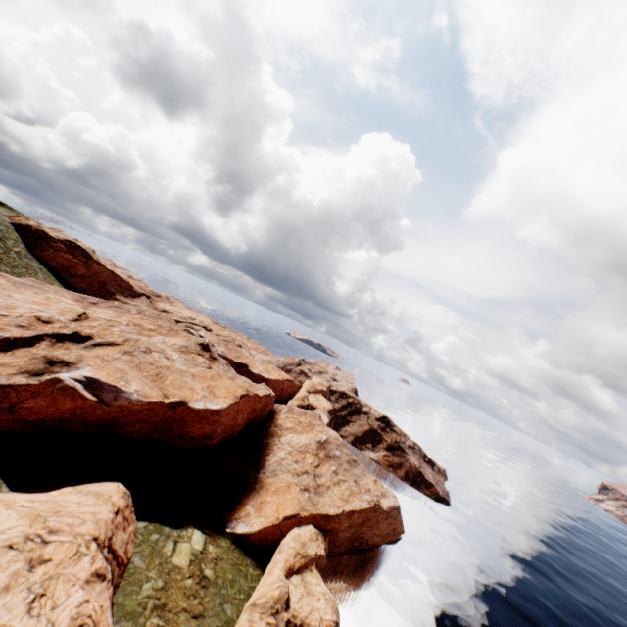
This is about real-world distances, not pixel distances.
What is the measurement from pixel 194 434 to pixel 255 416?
17.9 m

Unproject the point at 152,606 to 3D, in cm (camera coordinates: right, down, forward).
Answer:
(-1067, 1944, 2077)

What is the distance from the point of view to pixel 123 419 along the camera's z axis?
2991cm

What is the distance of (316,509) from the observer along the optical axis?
3438 centimetres

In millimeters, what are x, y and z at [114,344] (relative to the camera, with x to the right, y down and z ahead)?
(-23569, 3648, 37062)

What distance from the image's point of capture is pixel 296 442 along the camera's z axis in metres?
50.2

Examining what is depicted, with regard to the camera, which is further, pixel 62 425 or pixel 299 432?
pixel 299 432

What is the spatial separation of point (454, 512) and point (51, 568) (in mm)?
71354

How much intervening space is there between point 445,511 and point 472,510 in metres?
12.5

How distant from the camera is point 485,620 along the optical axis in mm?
38875

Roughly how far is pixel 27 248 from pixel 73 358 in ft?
140

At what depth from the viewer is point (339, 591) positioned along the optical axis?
33.1 metres

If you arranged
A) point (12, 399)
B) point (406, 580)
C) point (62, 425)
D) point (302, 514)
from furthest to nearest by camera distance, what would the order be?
point (406, 580) > point (302, 514) > point (62, 425) > point (12, 399)

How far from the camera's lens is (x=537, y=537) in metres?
73.8

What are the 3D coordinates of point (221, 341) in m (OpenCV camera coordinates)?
(-21.29, 6.49, 72.88)

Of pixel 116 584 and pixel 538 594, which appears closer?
pixel 116 584

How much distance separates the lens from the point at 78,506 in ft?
68.7

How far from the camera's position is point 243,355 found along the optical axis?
77.0 metres

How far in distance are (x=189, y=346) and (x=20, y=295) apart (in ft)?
75.3

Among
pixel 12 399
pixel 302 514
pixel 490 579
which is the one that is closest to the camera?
pixel 12 399

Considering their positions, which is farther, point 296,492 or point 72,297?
point 72,297

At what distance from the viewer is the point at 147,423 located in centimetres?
3262

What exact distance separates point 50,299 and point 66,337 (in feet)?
42.5
